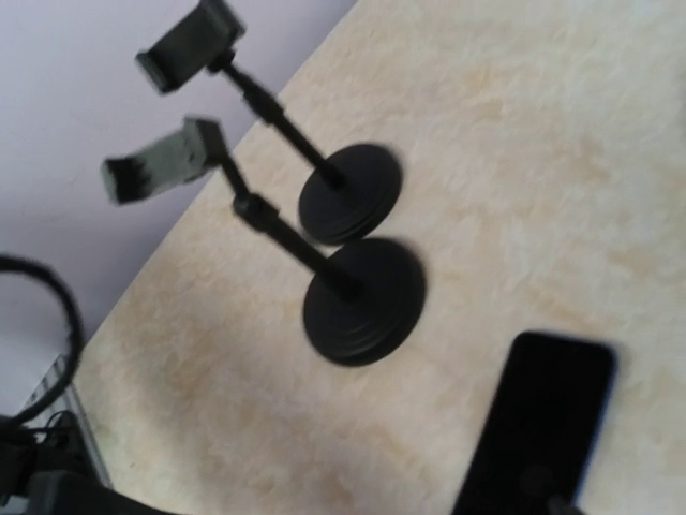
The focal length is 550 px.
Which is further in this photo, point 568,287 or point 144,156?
point 568,287

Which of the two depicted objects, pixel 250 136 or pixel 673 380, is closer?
pixel 673 380

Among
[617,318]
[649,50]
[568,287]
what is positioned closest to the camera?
[617,318]

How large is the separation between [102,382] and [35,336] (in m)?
0.154

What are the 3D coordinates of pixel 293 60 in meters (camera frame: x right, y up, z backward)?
(-0.064, 0.284, -0.761)

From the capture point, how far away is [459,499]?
0.319 m

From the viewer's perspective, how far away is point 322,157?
484 millimetres

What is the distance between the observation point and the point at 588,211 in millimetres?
371

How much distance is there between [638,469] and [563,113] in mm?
285

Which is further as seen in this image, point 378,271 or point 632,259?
point 378,271

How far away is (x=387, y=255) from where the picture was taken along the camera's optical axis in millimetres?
439

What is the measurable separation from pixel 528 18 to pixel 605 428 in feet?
1.320

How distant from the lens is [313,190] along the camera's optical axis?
53.3 cm

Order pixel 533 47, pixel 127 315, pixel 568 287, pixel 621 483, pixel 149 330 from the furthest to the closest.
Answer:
pixel 127 315 > pixel 149 330 > pixel 533 47 > pixel 568 287 > pixel 621 483

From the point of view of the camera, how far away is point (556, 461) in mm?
294

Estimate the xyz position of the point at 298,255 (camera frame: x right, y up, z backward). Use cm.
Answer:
(-2.8, 0.1, -38.4)

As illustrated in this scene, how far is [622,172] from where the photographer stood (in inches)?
14.52

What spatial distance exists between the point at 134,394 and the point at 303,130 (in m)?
0.358

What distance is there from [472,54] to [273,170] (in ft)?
0.842

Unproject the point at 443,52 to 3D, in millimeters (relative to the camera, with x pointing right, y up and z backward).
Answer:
(113, 220, -559)

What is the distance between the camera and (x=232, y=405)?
47.9 cm

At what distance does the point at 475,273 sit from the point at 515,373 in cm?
9.1

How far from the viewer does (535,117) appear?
0.442 meters
